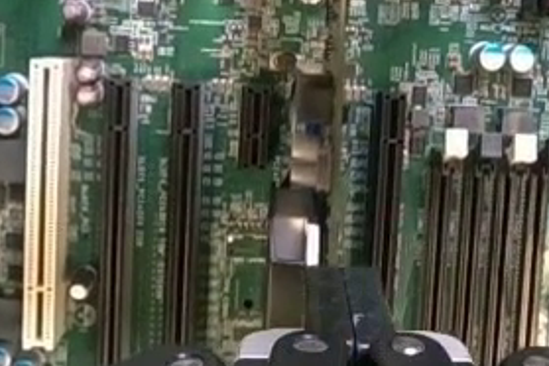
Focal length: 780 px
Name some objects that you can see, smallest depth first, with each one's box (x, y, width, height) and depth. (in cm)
white pci slot: [22, 57, 53, 293]; 22.4 cm
black memory slot: [98, 79, 40, 287]; 23.1 cm
black memory slot: [453, 157, 43, 193]; 23.2 cm
black memory slot: [364, 92, 43, 217]; 23.5 cm
black memory slot: [163, 85, 42, 259]; 23.7 cm
black memory slot: [421, 155, 32, 176]; 24.0 cm
black memory slot: [431, 161, 39, 174]; 24.1 cm
black memory slot: [466, 161, 40, 203]; 24.4 cm

